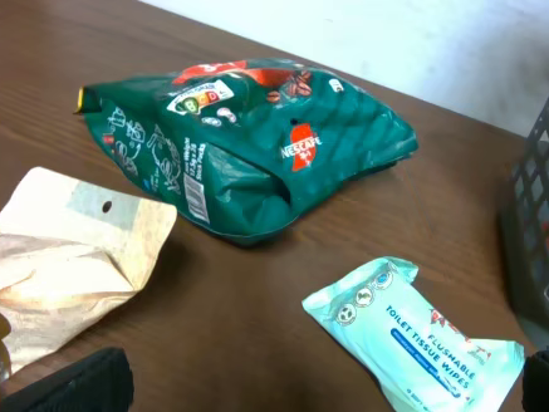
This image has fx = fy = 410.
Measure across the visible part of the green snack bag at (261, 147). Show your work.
Real span ≈ 23.0 cm
Endpoints: (124, 173), (403, 121)
Span in pixels = √((403 - 124)² + (173 - 121)²) = 284 px
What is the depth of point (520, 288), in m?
0.32
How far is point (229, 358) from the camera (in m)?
0.24
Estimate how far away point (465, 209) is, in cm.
41.9
